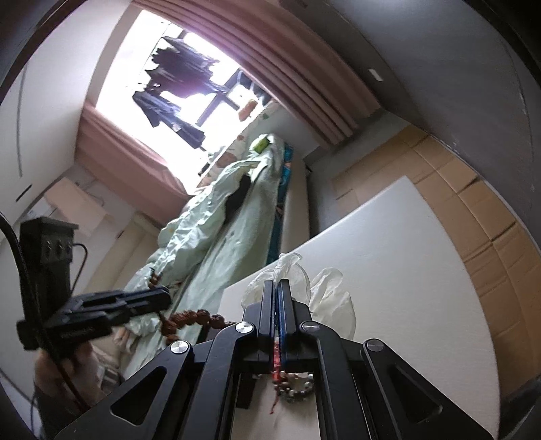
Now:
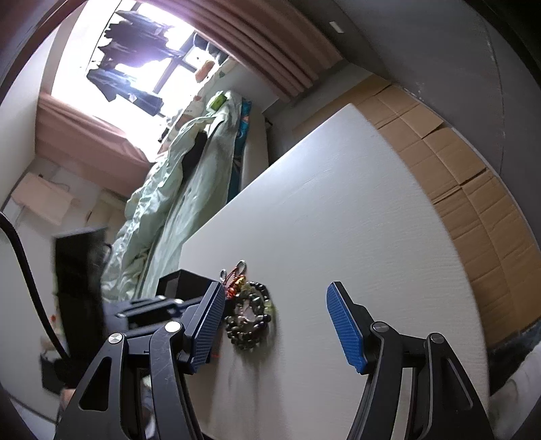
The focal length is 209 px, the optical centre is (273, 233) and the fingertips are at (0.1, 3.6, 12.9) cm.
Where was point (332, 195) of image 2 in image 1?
[387, 271]
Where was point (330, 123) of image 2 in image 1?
[384, 196]
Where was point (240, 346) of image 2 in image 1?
[288, 399]
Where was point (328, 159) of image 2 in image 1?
[382, 235]
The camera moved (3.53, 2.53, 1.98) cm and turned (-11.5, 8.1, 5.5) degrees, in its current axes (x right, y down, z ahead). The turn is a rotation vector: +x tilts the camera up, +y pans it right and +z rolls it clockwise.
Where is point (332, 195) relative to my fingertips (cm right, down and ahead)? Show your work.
Match in image 1: (387, 271)
Lens distortion: too large to triangulate
Depth: about 18.2 cm
Right of the camera: about 5.3 cm
Down from the camera: about -3.5 cm
Offset = (right, down, depth) - fingertips = (5.3, -3.5, 18.2) - (0.1, 3.6, 12.9) = (5.2, -7.1, 5.3) cm
Is that point where the fingertips would close? no
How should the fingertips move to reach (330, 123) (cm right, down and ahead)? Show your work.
Match in image 1: (384, 196)
Lens distortion: too large to triangulate
Depth: about 22.3 cm
Right of the camera: about 7.0 cm
Down from the camera: about -13.4 cm
Offset = (right, down, depth) - fingertips = (7.0, -13.4, 22.3) - (0.1, 3.6, 12.9) = (6.9, -17.0, 9.4) cm
Is that point where the fingertips would close? no
